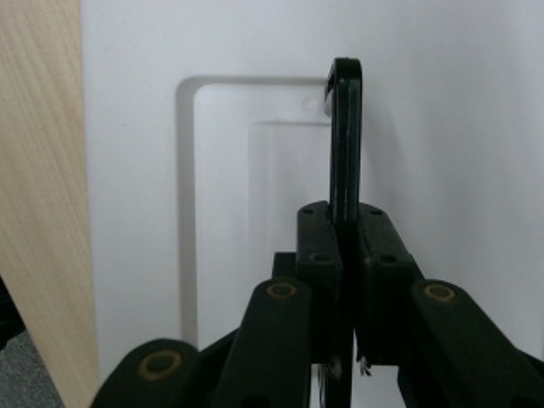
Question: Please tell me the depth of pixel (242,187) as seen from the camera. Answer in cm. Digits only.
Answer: 17.9

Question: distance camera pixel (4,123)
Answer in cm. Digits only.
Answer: 20.0

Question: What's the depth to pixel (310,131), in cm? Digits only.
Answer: 16.6

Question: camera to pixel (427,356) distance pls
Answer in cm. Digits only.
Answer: 6.0

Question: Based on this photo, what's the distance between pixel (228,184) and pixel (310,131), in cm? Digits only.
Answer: 4.7

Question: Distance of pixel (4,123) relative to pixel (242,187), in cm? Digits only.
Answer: 12.9

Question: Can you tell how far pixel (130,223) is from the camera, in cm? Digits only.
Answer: 19.7

